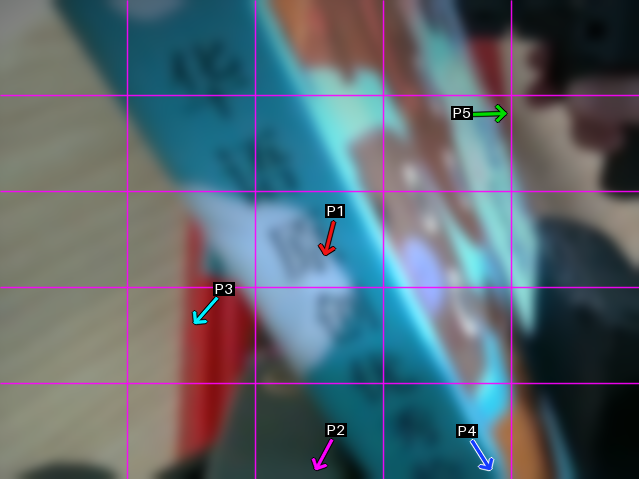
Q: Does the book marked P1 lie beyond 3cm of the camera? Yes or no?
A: yes
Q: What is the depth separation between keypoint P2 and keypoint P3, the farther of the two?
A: The gap is 13.0cm.
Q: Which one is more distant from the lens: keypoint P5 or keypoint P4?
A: Keypoint P5.
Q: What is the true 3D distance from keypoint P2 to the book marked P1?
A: I get 2.2cm.
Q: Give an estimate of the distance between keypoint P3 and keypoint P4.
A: 14.0cm
